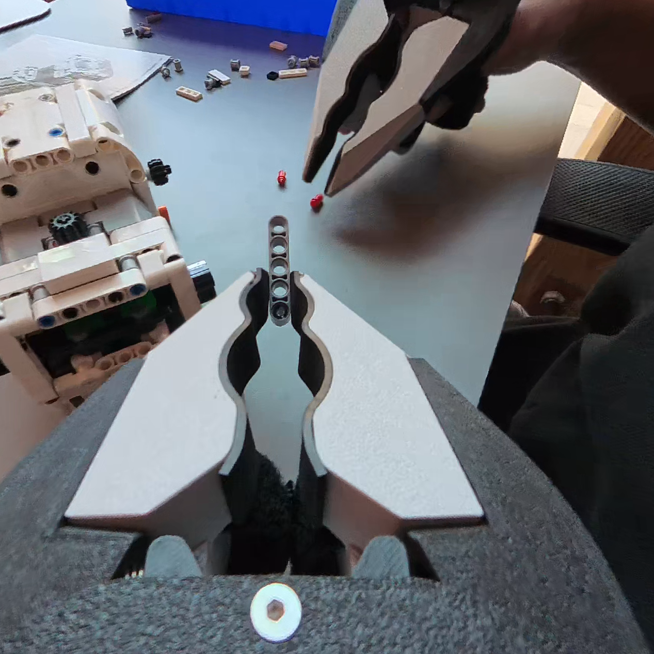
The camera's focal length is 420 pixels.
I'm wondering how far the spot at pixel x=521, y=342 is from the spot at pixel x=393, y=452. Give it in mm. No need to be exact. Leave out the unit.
269

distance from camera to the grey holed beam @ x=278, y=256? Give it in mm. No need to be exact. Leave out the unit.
144

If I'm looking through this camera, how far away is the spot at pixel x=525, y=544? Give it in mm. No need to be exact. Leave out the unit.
65

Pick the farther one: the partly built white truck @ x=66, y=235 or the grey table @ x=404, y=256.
grey table

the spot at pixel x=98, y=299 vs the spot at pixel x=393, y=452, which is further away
spot at pixel x=98, y=299

